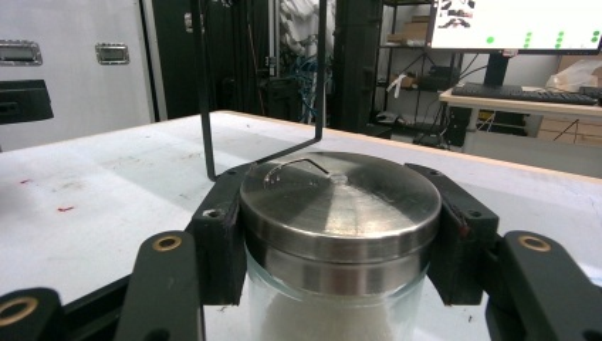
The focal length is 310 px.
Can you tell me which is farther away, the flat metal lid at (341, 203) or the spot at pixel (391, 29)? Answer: The spot at pixel (391, 29).
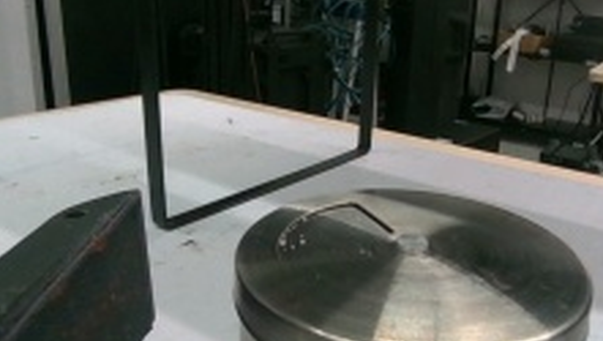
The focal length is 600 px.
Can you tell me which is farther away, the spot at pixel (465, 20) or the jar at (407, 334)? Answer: The spot at pixel (465, 20).
